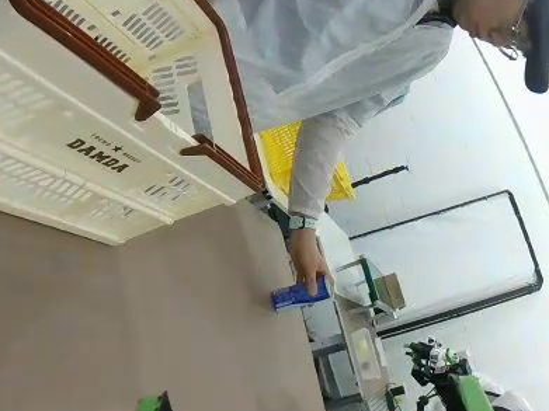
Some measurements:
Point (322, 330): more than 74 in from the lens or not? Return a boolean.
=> true
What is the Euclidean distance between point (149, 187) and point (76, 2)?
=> Around 9.8 in, point to point.
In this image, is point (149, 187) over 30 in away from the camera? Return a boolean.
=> false
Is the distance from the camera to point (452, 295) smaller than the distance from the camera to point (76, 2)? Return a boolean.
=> false
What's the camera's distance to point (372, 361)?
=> Roughly 112.4 in from the viewpoint.
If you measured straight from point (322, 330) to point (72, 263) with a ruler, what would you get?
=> Close to 153.5 in.
